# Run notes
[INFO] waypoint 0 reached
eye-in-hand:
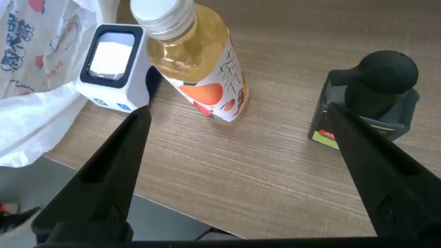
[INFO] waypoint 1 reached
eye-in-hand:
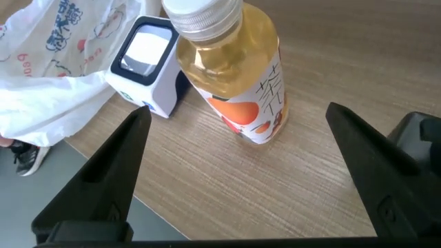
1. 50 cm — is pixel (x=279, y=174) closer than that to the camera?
Yes.
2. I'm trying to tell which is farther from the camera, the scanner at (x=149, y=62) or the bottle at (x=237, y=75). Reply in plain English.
Of the scanner at (x=149, y=62) and the bottle at (x=237, y=75), the more distant from the viewpoint is the scanner.
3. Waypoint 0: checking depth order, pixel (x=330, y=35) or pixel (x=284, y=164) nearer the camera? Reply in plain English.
Measured from the camera, the closer of pixel (x=330, y=35) and pixel (x=284, y=164) is pixel (x=284, y=164).
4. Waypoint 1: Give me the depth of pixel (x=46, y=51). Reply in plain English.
Pixel (x=46, y=51) sits 41.5 cm from the camera.
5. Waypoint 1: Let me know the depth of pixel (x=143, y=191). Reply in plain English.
In camera coordinates, pixel (x=143, y=191) has a depth of 27.8 cm.
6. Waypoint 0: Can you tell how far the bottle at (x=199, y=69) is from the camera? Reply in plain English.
The distance between the lens and the bottle at (x=199, y=69) is 17.5 cm.
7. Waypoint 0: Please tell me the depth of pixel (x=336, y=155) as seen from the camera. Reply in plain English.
In camera coordinates, pixel (x=336, y=155) has a depth of 25.0 cm.
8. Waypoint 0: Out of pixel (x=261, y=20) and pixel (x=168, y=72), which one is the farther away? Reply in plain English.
Of the pair pixel (x=261, y=20) and pixel (x=168, y=72), the one farther out is pixel (x=261, y=20).
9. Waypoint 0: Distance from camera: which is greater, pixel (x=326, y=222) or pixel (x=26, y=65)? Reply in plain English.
Of pixel (x=326, y=222) and pixel (x=26, y=65), the more remote from the camera is pixel (x=26, y=65).
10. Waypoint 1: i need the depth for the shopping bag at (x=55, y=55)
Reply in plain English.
The shopping bag at (x=55, y=55) lies at roughly 42.1 cm from the camera.
